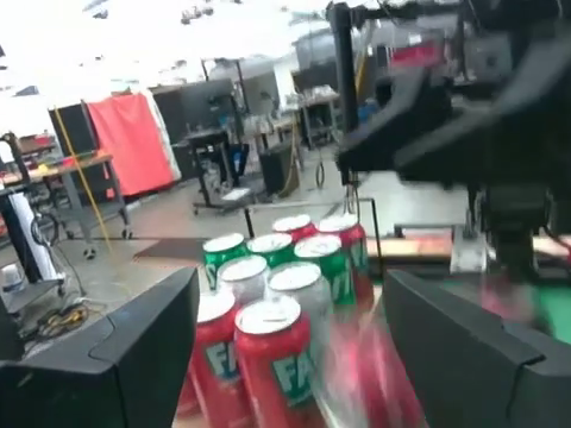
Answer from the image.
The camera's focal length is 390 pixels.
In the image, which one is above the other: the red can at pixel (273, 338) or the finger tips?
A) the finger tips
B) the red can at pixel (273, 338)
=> A
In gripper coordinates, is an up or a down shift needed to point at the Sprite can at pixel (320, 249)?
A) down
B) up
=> A
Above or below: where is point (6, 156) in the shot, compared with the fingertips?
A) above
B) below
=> A
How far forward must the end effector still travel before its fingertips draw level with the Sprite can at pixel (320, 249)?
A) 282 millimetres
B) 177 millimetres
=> A
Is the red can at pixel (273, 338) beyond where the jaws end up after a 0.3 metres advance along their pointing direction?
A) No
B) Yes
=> A
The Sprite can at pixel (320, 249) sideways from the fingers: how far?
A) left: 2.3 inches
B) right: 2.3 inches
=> B
